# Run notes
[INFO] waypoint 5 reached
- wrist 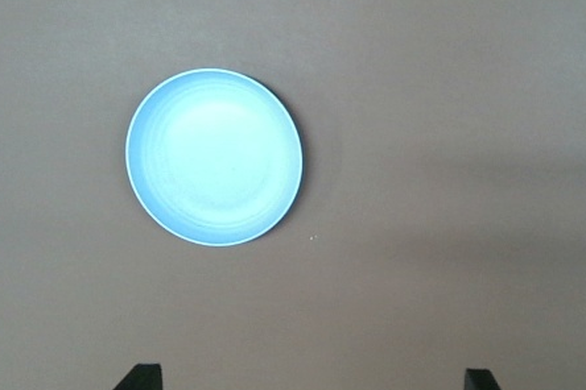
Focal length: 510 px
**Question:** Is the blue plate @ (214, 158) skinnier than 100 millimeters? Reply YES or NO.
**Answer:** NO

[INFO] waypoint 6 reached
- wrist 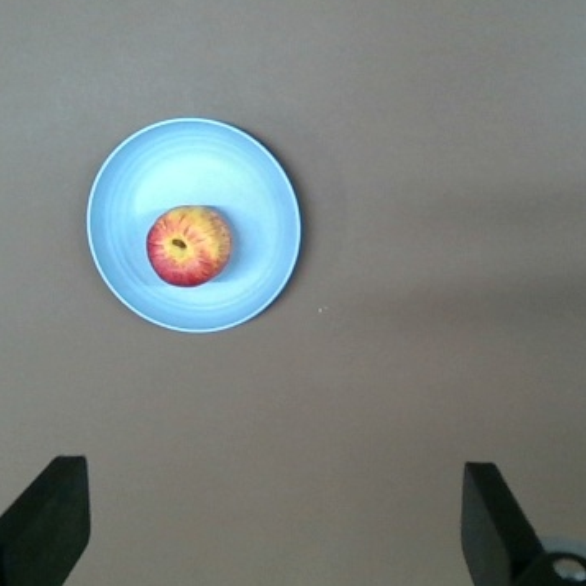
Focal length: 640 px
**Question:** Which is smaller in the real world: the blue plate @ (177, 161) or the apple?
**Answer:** apple

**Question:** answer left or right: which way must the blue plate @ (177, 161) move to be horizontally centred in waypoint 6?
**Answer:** right

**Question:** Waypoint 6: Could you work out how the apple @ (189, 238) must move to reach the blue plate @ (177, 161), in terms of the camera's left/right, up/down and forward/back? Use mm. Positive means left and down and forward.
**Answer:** [20, -73, 45]

